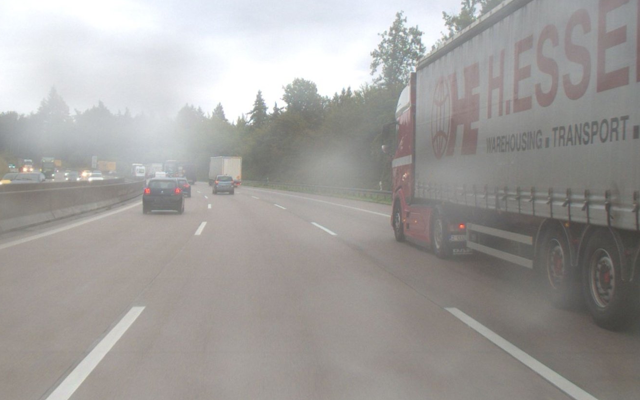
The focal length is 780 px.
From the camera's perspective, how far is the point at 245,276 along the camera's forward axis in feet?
39.6

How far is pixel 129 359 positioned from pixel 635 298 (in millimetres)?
4912

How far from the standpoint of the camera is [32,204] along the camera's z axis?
23583 mm

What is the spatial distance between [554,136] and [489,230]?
4.82 meters

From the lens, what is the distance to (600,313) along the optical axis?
334 inches

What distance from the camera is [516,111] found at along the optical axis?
11066mm

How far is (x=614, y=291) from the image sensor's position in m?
8.42

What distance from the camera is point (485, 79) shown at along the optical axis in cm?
1262

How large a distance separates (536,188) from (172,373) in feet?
19.4

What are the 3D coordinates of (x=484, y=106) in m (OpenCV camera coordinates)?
(2.65, -1.44, 12.76)

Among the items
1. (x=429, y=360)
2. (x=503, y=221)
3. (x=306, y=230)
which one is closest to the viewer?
(x=429, y=360)

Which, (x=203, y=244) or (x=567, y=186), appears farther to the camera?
(x=203, y=244)

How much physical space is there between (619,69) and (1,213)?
17.1 metres

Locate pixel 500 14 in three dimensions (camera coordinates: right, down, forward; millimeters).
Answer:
(2746, -2697, 11985)

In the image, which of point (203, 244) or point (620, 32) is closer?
point (620, 32)

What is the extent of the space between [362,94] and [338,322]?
67023 mm

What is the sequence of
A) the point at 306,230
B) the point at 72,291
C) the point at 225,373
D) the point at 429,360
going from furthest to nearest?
the point at 306,230 > the point at 72,291 > the point at 429,360 > the point at 225,373

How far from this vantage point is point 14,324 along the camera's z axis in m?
8.06

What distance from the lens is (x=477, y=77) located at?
12975 mm

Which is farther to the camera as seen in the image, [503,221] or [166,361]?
[503,221]

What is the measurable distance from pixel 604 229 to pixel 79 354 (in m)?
5.57

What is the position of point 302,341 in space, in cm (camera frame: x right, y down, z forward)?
(-17, 127, 741)

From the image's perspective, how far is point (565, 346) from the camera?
739cm
